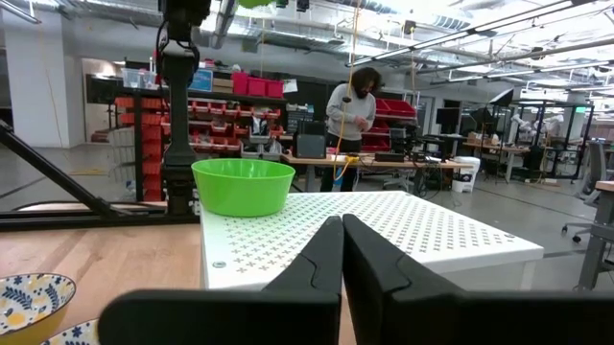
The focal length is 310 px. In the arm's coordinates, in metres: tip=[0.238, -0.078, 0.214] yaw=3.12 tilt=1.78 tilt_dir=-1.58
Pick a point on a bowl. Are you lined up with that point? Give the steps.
Bowl: pixel (242, 185)
Where the gripper would land, going straight down: below the image
Error right in the image ≈ -0.075 m
Error up in the image ≈ 0.202 m
Image right, in the arm's axes = (cos(yaw), sin(yaw)) = (cos(3.12), sin(3.12)) = (-1.000, 0.022)
Image up, in the arm's axes = (-sin(yaw), cos(yaw)) = (-0.022, -1.000)
Move = error right × image right + error up × image up = -0.075 × (-1.000, 0.022) + 0.202 × (-0.022, -1.000) = (0.071, -0.204) m
New position = tip + move = (0.238, -0.078) + (0.071, -0.204) = (0.309, -0.282) m
Length of the move = √(0.071² + (-0.204)²) = 0.216 m
Lined up (within 0.02 m)? 0.216 ≥ 0.02, so no
